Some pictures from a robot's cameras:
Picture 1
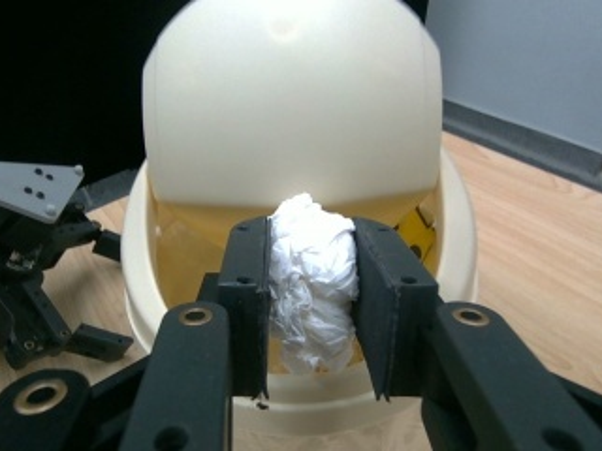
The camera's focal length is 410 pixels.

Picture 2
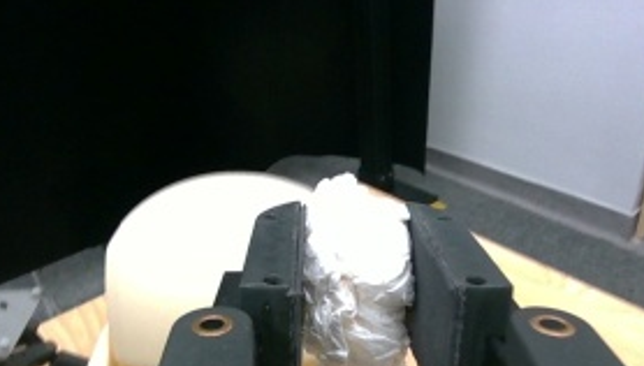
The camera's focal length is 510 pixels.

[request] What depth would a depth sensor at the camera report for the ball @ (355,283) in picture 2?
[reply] 3.6 inches.
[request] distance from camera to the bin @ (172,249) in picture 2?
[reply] 6.2 inches.
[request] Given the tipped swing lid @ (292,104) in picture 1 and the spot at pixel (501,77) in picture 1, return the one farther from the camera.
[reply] The spot at pixel (501,77) in picture 1.
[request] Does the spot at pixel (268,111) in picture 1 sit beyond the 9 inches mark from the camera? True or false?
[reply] False.
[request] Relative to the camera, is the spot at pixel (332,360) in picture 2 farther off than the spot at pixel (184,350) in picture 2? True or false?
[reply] True.
